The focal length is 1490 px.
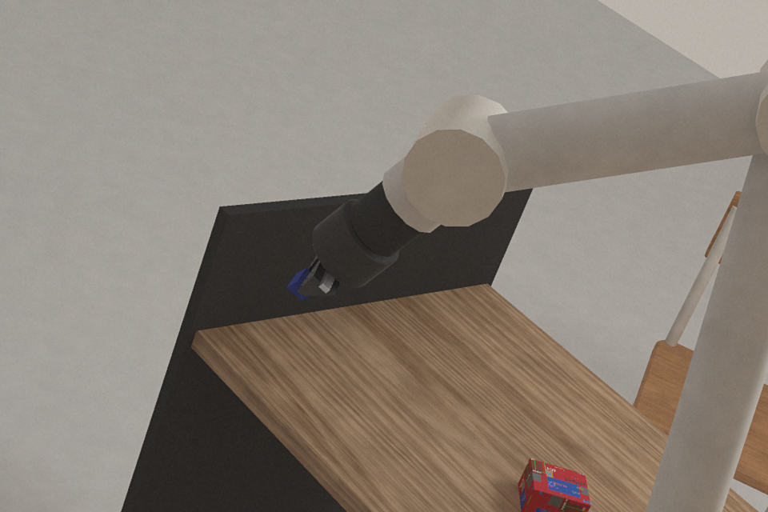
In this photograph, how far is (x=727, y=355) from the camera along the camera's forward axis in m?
1.377

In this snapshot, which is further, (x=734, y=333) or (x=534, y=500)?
(x=534, y=500)

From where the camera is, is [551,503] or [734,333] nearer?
[734,333]

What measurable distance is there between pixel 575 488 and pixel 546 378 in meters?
0.322

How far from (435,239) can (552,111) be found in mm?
865

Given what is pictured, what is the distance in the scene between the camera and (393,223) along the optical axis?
138.7 centimetres

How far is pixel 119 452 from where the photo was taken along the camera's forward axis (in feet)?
10.290

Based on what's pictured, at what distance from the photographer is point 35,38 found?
15.747 ft

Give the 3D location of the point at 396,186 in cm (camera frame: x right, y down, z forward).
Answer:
(1.1, -6.4, 137.2)

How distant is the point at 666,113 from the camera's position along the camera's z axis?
1297 millimetres

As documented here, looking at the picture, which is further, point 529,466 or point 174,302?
point 174,302

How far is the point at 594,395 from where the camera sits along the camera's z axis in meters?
2.155

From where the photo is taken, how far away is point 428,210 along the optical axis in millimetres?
1342

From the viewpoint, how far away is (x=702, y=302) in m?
4.762

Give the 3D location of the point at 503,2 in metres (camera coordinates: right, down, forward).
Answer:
(0.551, -1.171, 6.882)

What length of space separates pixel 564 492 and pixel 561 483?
1.7cm

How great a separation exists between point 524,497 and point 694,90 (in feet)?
2.331
